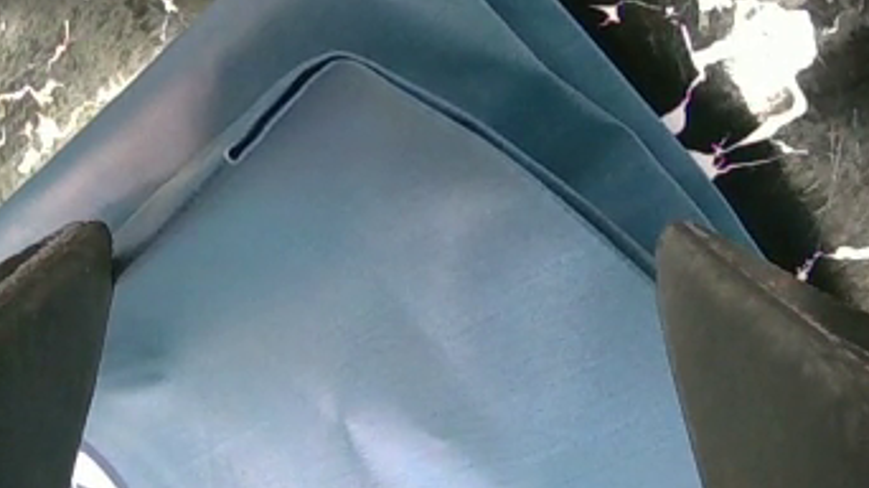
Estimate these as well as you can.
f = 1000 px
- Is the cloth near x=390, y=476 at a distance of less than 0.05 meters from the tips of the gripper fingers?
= No.
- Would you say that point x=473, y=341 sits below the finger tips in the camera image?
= Yes.
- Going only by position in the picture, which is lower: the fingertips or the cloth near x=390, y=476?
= The cloth near x=390, y=476.
